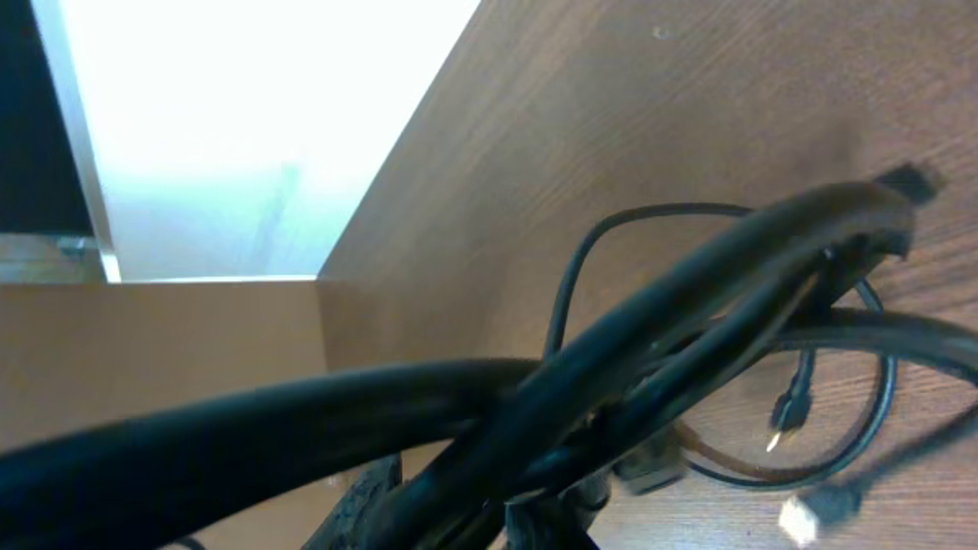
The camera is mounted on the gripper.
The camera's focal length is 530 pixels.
- What would it take, sideways and vertically, for the arm to point at the small plug at 821,508? Measure in cm.
= 18.5 to the right and 14.2 down
- What's the forward offset of the small plug at 821,508 from the fingertips along the tool axis? Measure in cm.
= 12.9
